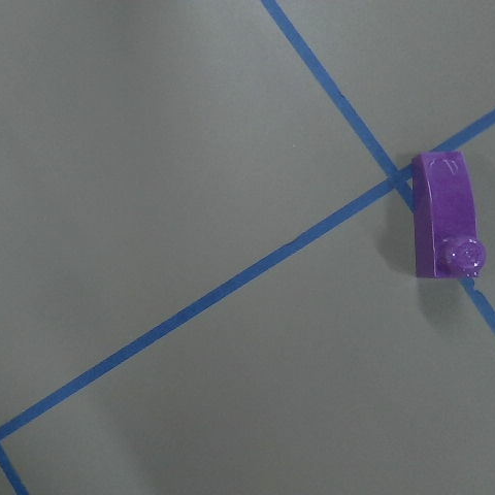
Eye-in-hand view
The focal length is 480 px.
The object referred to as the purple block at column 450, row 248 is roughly 94 millimetres long.
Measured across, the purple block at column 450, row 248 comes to 42 millimetres.
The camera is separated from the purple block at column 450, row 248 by 327 millimetres.
